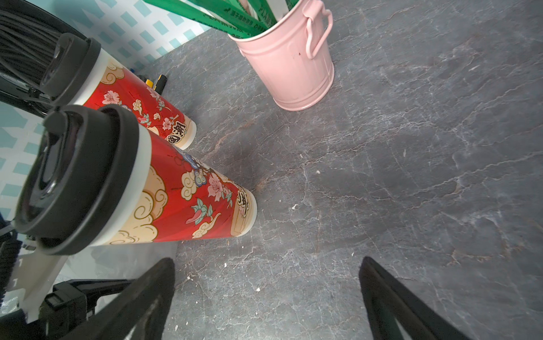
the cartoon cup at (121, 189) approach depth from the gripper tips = 2.1cm.
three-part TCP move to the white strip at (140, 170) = Left: 7.5cm, up: 3.6cm, forward: 3.4cm.
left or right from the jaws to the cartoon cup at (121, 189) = Left.
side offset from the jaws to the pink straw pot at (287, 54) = Right: 1.8cm.
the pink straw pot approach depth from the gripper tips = 15.1cm.
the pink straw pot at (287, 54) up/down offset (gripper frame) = Up: 9.5cm.
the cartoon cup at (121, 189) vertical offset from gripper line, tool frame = Up: 3.2cm.
